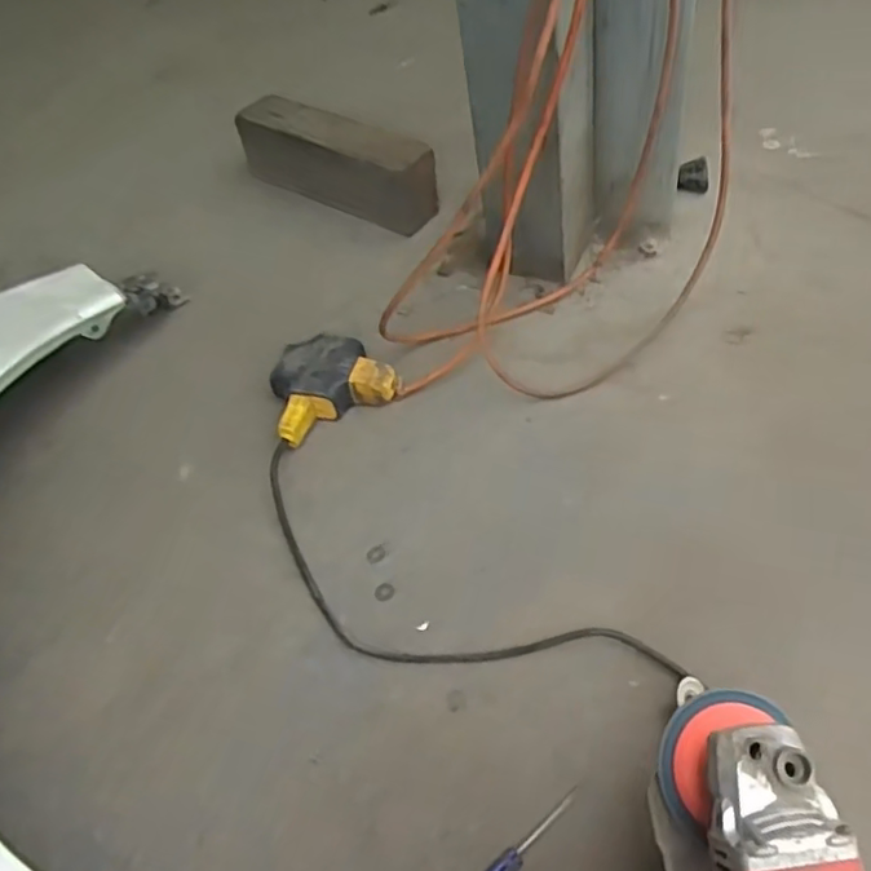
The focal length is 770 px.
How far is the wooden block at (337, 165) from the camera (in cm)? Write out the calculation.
Opposite edges: (235, 119), (438, 198)
Actual span ≈ 29.8 cm
Apparent span = √((438 − 235)² + (198 − 119)²) = 218 px
Depth = focal length × actual span ÷ apparent span = 770 × 29.8 ÷ 218 = 105.3 cm
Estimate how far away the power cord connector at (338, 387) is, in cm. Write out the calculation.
Opposite edges: (276, 434), (396, 374)
Actual span ≈ 14.5 cm
Apparent span = √((396 − 276)² + (434 − 374)²) = 134 px
Depth = focal length × actual span ÷ apparent span = 770 × 14.5 ÷ 134 = 83.3 cm
